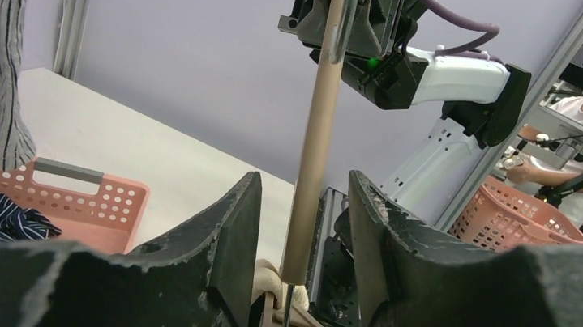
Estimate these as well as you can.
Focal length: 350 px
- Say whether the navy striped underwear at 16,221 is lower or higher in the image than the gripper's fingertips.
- The navy striped underwear at 16,221 is lower in the image.
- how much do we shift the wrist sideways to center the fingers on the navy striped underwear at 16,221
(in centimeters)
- Something like 29.7 centimeters left.
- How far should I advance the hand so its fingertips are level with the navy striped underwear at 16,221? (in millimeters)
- Approximately 78 millimeters.
